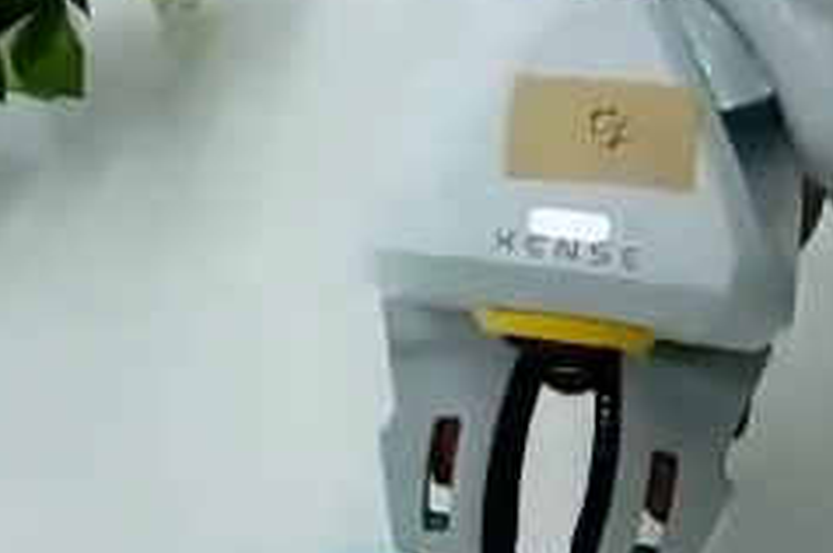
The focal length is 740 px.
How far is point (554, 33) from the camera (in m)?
0.097
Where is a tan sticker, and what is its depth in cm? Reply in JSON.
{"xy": [600, 131], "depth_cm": 9.3}
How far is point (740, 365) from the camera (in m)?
0.153
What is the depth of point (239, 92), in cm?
55.3
